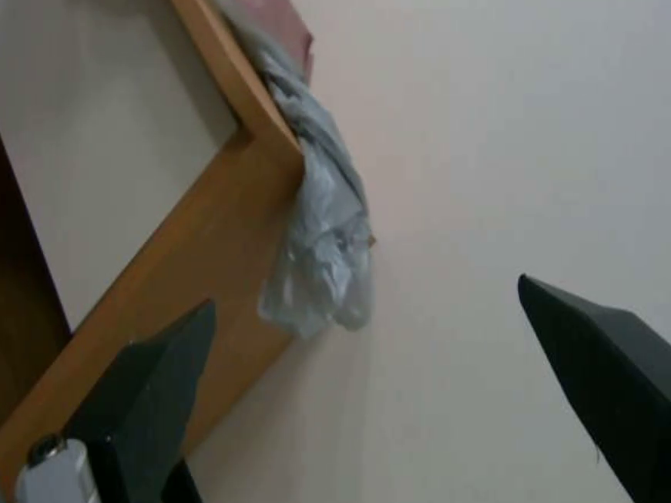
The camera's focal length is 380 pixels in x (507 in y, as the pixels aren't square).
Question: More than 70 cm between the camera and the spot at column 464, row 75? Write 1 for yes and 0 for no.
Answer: 0

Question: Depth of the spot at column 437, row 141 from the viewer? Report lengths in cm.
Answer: 51.8

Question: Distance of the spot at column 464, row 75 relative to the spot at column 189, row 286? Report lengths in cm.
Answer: 42.7

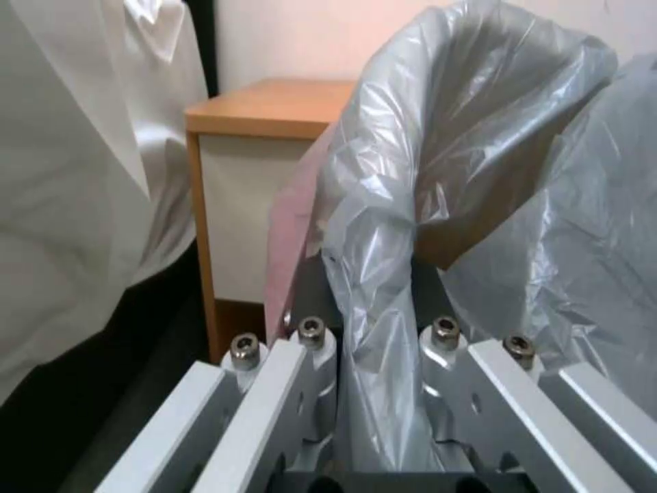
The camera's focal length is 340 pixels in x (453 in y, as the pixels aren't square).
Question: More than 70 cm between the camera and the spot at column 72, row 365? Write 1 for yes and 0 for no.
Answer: 0

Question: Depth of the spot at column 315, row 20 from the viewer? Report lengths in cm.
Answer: 58.9

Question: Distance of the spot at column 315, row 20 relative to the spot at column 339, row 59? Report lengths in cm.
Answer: 6.6

